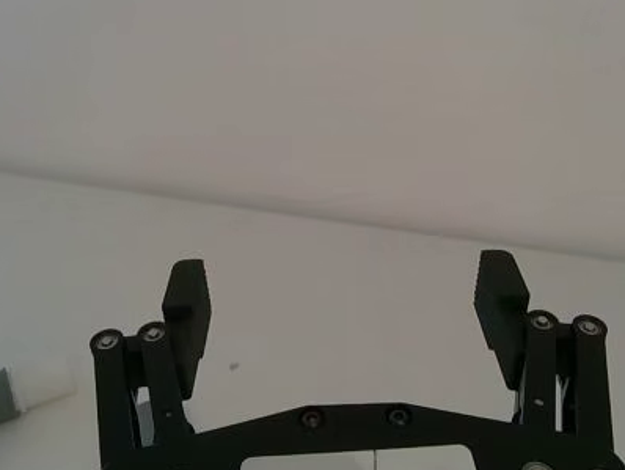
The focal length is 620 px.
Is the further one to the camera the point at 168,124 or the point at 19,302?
the point at 168,124

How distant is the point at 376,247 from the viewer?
41.1cm

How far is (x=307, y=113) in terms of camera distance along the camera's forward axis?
1.400ft

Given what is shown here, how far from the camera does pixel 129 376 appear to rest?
0.144m

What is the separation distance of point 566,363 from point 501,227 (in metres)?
0.304

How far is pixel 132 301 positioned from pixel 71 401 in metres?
0.073

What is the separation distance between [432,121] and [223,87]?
0.483ft

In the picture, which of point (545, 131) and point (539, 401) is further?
point (545, 131)

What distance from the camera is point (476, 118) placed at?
40.0 cm

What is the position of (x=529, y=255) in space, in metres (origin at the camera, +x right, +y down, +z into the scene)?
(0.151, 0.014, 0.427)

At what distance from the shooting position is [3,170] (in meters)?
0.521

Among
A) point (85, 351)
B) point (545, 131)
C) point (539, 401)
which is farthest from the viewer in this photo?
point (545, 131)

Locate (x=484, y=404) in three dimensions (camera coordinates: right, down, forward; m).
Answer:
(0.086, 0.085, 0.311)

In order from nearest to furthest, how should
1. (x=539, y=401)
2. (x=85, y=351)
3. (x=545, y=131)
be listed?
(x=539, y=401)
(x=85, y=351)
(x=545, y=131)

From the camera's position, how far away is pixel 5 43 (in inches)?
18.11

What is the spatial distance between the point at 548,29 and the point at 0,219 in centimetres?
37.5

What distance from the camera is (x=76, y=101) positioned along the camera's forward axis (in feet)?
1.548

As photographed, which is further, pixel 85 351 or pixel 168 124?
pixel 168 124

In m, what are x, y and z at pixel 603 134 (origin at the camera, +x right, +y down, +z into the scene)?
(0.186, -0.064, 0.388)

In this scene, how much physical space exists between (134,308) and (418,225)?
0.210 m

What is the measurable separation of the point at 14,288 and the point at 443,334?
250 mm

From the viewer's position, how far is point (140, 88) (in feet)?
1.479

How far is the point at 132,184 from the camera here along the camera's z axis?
49.3 cm
